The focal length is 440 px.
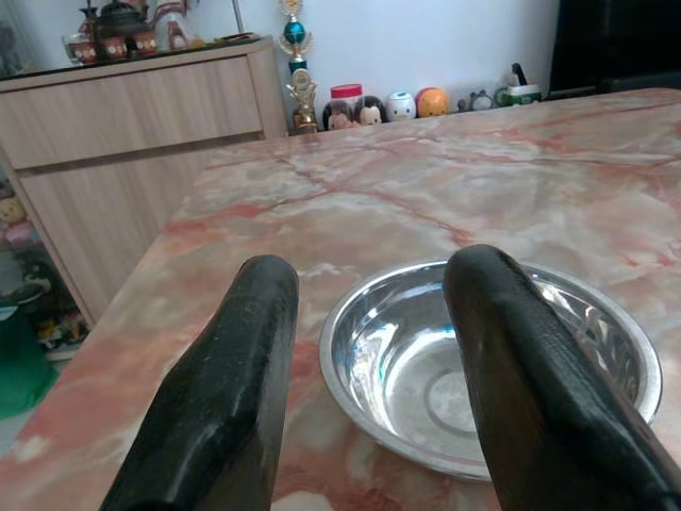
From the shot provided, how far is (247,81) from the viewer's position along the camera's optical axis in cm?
86.7

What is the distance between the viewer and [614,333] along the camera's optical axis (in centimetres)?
19.9

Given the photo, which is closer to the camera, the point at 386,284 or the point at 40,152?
the point at 386,284

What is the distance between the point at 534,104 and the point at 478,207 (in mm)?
503

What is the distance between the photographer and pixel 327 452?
0.695 feet

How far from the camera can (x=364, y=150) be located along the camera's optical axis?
2.223 ft

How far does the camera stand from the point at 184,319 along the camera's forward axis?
32.9cm

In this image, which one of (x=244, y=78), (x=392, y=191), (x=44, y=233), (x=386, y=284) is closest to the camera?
(x=386, y=284)

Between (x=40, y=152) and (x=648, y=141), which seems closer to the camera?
(x=648, y=141)

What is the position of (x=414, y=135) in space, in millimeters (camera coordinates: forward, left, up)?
(718, -117, 200)

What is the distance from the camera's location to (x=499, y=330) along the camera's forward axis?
0.073 m

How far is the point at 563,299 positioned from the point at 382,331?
9.9 cm

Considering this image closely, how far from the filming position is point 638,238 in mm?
346

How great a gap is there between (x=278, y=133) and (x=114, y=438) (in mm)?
930

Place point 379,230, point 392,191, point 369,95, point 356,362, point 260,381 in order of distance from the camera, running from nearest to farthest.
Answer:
point 260,381, point 356,362, point 379,230, point 392,191, point 369,95

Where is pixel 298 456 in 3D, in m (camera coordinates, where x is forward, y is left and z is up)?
(0.212, 0.023, -0.099)

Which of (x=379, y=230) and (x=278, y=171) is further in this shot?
(x=278, y=171)

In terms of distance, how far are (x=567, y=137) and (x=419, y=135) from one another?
0.222 m

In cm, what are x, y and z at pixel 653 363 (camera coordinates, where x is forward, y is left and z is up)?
(17.4, -12.6, -4.4)

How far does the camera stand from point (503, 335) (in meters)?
0.072

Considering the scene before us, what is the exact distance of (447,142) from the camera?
661 millimetres

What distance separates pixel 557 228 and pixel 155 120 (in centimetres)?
81.4
